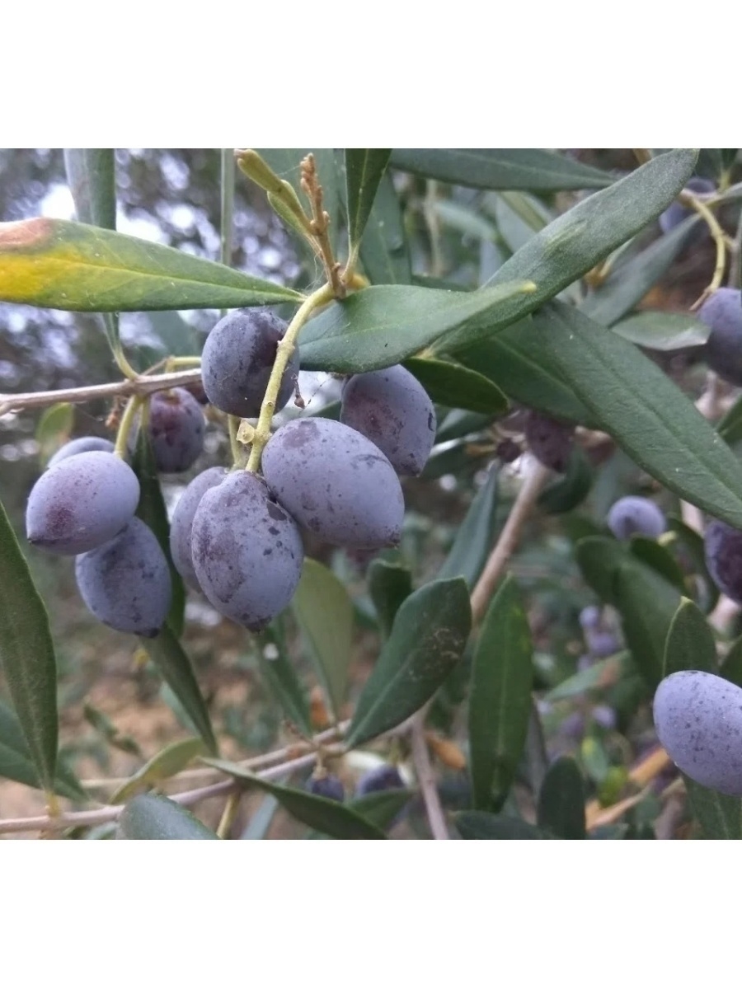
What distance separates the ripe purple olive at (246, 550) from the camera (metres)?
About 0.158 metres
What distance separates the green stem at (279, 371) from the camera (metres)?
About 0.163 metres
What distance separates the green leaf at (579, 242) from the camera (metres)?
About 0.177 metres
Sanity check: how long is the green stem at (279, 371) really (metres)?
About 0.028 metres
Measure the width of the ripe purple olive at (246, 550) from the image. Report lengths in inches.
About 0.6 inches
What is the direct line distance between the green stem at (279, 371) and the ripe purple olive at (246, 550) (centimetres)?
About 2.5 centimetres
